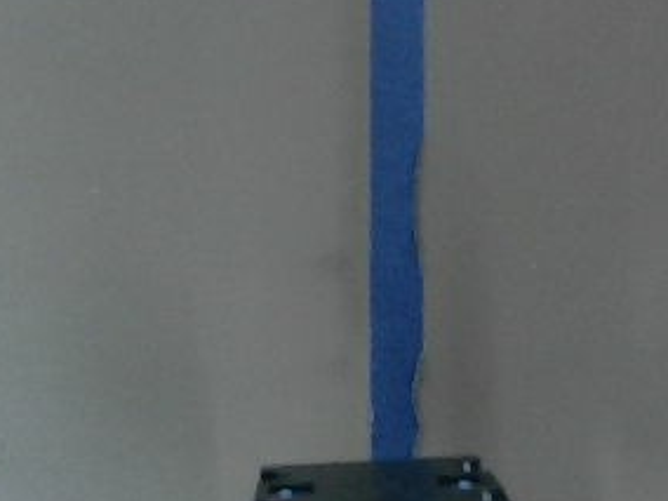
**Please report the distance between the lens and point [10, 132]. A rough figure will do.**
0.21 m.

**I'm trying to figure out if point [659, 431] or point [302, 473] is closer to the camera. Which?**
Point [302, 473].

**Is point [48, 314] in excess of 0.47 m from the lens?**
Nope.

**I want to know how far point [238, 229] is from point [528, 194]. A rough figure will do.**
0.06 m.

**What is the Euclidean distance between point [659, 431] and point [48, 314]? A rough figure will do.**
0.12 m.

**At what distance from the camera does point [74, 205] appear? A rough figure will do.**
0.21 m.

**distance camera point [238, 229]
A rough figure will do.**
0.21 m.

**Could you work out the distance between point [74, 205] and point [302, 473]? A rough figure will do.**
0.08 m.

